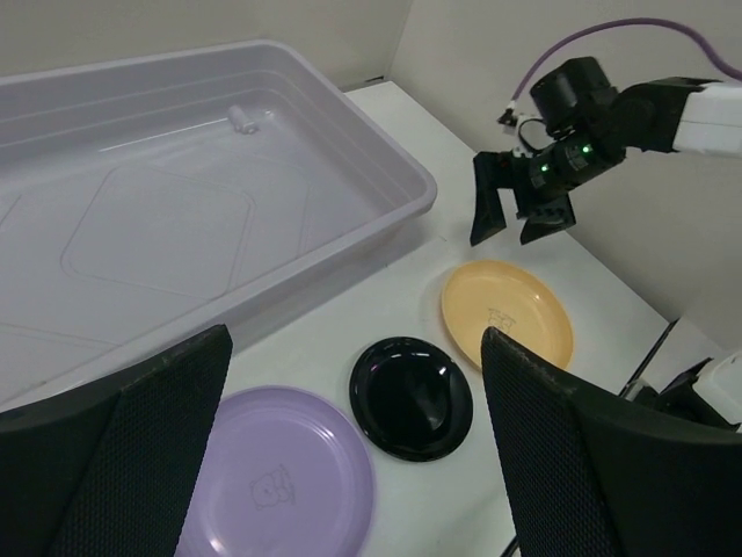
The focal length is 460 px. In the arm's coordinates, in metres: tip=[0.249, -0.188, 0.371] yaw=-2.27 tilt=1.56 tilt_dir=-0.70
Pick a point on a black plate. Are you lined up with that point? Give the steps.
Black plate: at (410, 395)
Spot straight below the gripper: (263, 534)
Gap right in the image ≈ 0.147 m
Gap up in the image ≈ 0.152 m
Image right, in the arm's axes = (cos(yaw), sin(yaw)) = (cos(-2.27), sin(-2.27)) = (-0.644, -0.765)
Image up, in the arm's axes = (-sin(yaw), cos(yaw)) = (0.765, -0.644)
Move = gap right × image right + gap up × image up = 0.147 × (-0.644, -0.765) + 0.152 × (0.765, -0.644) = (0.022, -0.210) m
Goal = tip + move = (0.249, -0.188) + (0.022, -0.210) = (0.271, -0.398) m
Length of the move = √(0.022² + (-0.210)²) = 0.211 m
Lined up (within 0.02 m)? 0.211 ≥ 0.02, so no
